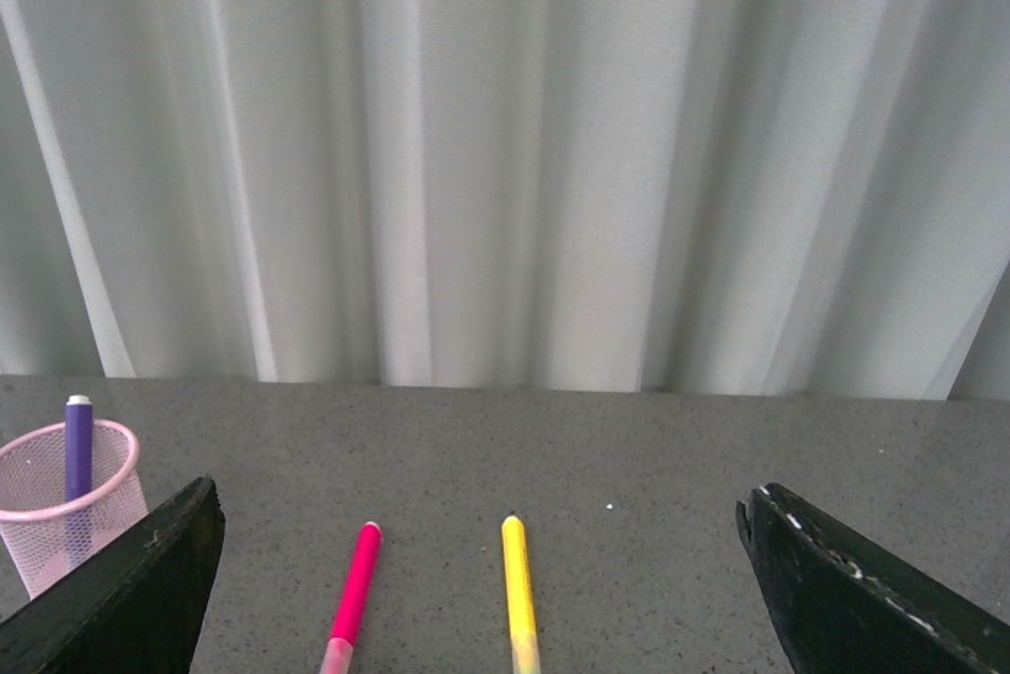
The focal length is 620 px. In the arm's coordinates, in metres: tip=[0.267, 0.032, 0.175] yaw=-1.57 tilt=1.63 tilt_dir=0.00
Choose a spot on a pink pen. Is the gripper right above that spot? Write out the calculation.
Pink pen: at (350, 612)
Going straight down, the gripper lands: below the image
Error right in the image ~ -0.060 m
Error up in the image ~ 0.192 m
Image right, in the arm's axes = (cos(yaw), sin(yaw)) = (cos(-1.57), sin(-1.57)) = (0.001, -1.000)
Image up, in the arm's axes = (-sin(yaw), cos(yaw)) = (1.000, 0.001)
Move = error right * image right + error up * image up = -0.060 * (0.001, -1.000) + 0.192 * (1.000, 0.001) = (0.192, 0.060) m
New position = tip + move = (0.267, 0.032) + (0.192, 0.060) = (0.459, 0.092) m
Length of the move = sqrt(0.192**2 + 0.060**2) = 0.201 m
Lined up (within 0.02 m)? 0.201 >= 0.02, so no
